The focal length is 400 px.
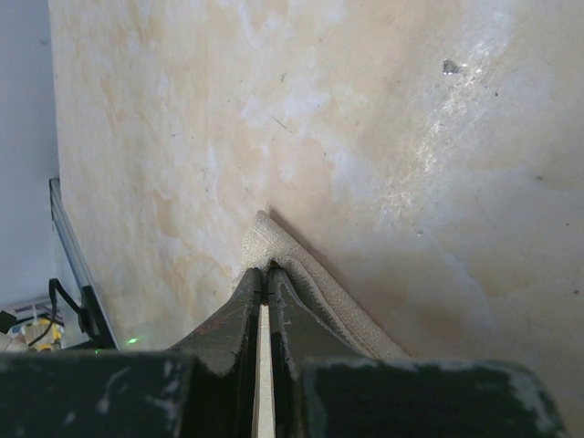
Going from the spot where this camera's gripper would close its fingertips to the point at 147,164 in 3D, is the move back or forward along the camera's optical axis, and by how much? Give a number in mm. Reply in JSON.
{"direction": "forward", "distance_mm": 114}

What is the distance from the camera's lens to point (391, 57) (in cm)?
10.6

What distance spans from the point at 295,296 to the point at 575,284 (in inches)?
2.57

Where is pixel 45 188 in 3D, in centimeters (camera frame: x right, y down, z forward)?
(-39.0, -4.8, 60.6)

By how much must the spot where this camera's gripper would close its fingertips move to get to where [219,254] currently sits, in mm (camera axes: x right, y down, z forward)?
(-28, -3, 54)

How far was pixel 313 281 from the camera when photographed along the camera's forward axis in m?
0.138

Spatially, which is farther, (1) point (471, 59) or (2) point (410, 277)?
(2) point (410, 277)

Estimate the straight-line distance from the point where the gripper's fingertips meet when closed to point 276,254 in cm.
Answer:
0.9

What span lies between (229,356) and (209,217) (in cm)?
14.0

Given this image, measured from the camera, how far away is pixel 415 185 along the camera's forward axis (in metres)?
0.108

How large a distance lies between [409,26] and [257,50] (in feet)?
0.219

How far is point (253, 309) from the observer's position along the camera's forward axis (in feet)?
0.336

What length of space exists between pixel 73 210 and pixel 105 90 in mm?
251

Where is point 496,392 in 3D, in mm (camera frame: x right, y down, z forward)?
(17, 14, 32)

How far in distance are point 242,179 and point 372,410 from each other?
0.149 meters

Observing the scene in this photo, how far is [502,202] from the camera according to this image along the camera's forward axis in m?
0.091

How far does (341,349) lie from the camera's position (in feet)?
0.255

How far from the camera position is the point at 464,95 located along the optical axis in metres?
0.093

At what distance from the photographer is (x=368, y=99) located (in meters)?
0.115

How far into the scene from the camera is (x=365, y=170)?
120 millimetres

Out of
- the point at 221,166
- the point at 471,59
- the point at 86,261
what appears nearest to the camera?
the point at 471,59

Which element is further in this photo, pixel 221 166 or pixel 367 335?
pixel 221 166

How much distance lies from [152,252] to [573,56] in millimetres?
266

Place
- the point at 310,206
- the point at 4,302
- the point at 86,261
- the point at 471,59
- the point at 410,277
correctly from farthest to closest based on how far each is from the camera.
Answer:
the point at 4,302 > the point at 86,261 > the point at 310,206 > the point at 410,277 > the point at 471,59

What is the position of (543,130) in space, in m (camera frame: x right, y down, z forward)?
(0.051, -0.018, 0.082)

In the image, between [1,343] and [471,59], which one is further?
[1,343]

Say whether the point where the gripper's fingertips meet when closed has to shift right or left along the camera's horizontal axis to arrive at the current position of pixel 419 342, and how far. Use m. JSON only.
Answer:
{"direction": "right", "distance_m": 0.046}
